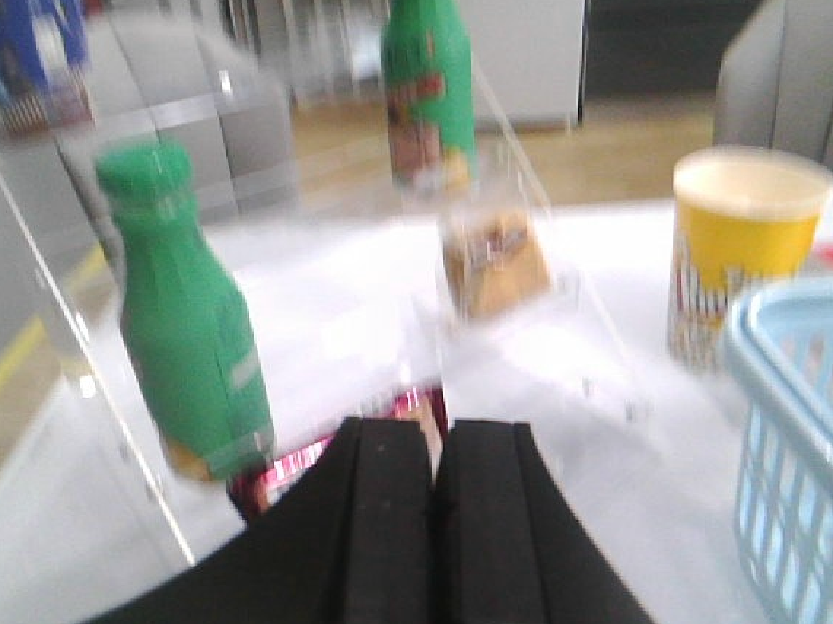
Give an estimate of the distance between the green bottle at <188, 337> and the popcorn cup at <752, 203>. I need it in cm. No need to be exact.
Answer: 43 centimetres.
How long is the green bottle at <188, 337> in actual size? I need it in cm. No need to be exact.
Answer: 19 centimetres.
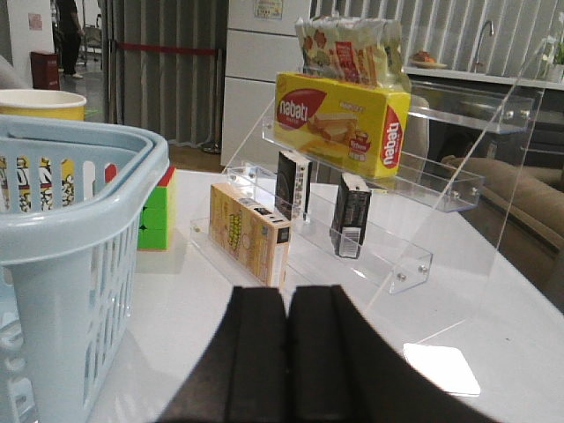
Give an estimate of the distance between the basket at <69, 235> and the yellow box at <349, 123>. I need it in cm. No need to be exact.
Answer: 35 centimetres.
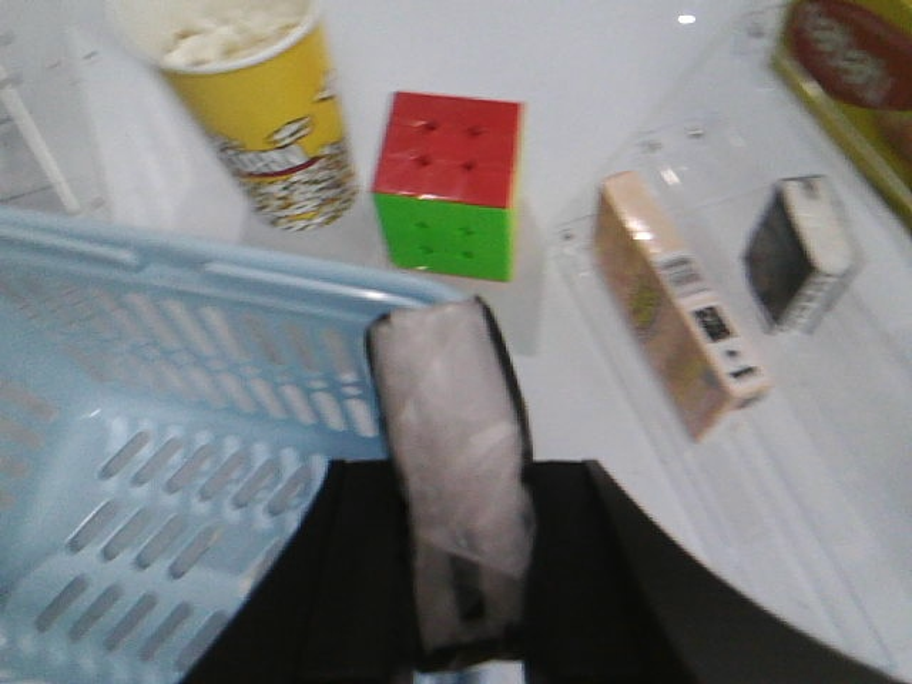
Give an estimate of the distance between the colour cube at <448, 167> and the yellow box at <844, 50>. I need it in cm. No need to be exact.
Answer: 22 centimetres.
